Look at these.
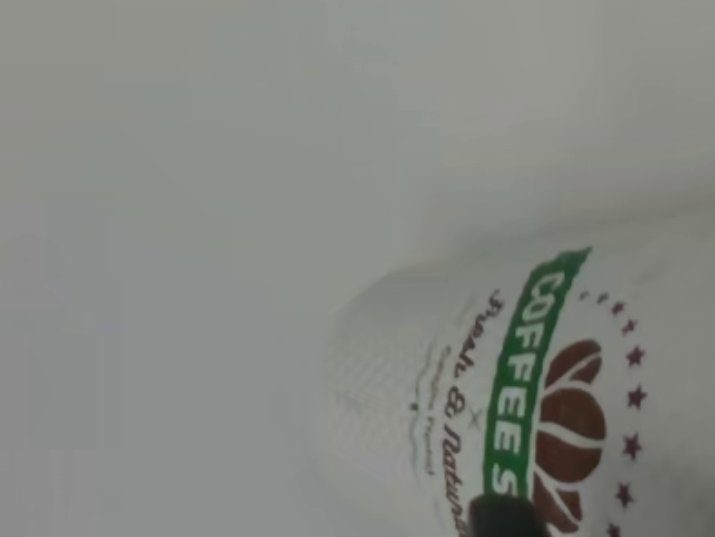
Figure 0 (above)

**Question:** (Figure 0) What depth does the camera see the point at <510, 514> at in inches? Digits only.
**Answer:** 4.5

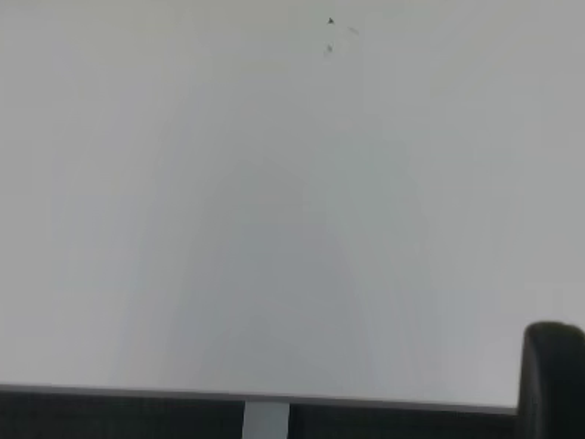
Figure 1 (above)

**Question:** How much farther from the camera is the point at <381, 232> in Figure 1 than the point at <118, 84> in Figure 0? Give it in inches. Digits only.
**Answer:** 5.5

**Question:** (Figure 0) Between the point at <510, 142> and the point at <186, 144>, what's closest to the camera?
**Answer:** point at <510, 142>

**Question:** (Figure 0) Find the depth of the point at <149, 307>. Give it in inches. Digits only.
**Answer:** 14.1

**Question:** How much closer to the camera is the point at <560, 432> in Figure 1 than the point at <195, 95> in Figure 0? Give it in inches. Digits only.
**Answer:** 9.5

